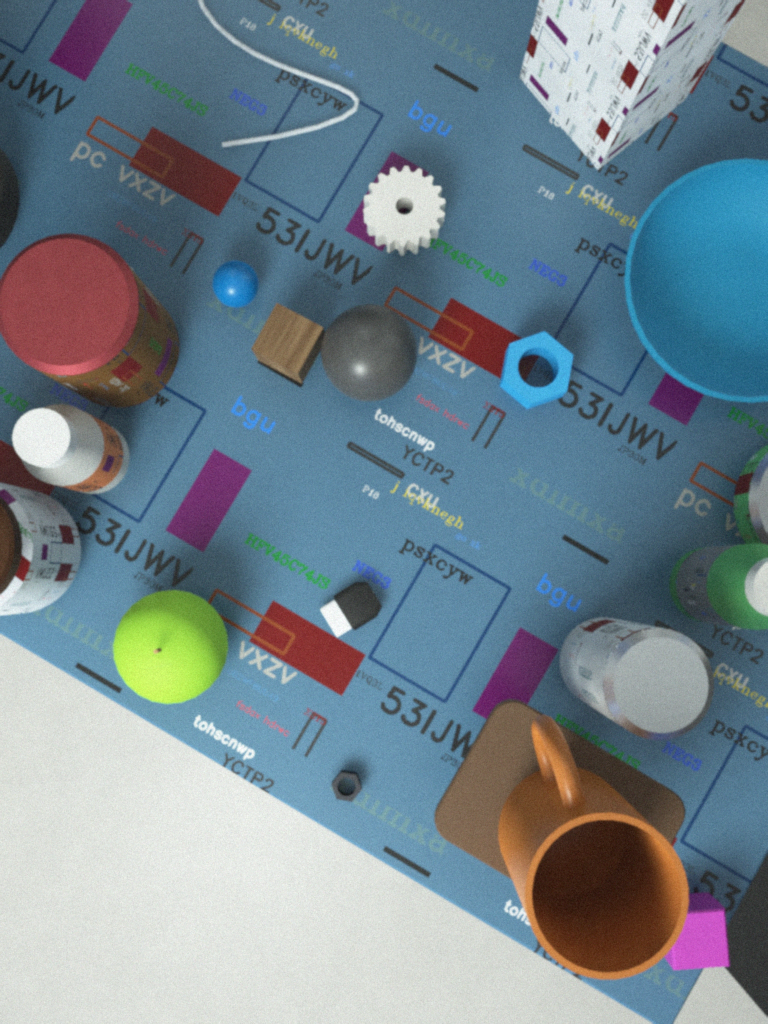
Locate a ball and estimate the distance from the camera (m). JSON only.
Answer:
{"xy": [235, 284], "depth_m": 0.607}

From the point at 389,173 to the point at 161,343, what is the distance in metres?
0.182

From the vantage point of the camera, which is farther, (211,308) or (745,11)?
(745,11)

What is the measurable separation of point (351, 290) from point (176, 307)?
0.357 ft

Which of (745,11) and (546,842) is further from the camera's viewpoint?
(745,11)

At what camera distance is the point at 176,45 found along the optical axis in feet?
2.114

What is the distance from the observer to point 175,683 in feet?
1.857

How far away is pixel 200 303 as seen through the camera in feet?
2.081

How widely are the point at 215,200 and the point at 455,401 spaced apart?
0.195 metres

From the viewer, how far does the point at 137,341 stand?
53.9 centimetres

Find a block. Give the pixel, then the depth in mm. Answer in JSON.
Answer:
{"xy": [289, 343], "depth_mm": 601}

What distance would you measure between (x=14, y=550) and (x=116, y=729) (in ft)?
3.318

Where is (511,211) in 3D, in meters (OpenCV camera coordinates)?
(0.079, -0.187, 0.637)

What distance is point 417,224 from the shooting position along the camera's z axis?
61.8 centimetres

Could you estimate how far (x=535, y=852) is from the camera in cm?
43.8

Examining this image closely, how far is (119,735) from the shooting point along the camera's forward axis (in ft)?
4.810

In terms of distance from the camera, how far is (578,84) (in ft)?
1.912

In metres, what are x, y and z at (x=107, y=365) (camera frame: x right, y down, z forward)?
(-0.143, -0.076, 0.529)

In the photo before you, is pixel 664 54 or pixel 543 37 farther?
pixel 543 37
